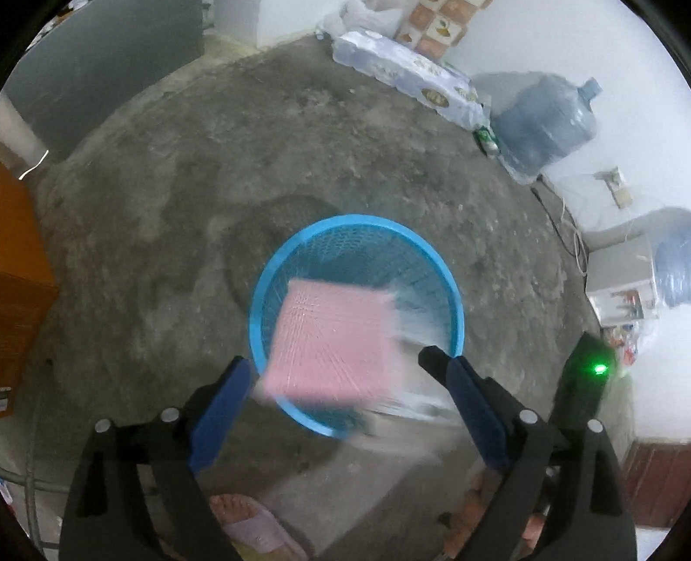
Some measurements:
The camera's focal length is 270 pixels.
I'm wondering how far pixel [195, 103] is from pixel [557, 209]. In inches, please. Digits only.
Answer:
45.2
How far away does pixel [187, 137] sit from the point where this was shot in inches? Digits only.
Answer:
15.1
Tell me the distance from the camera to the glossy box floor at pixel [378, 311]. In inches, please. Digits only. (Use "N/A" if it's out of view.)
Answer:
N/A
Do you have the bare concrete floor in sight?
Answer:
Yes.
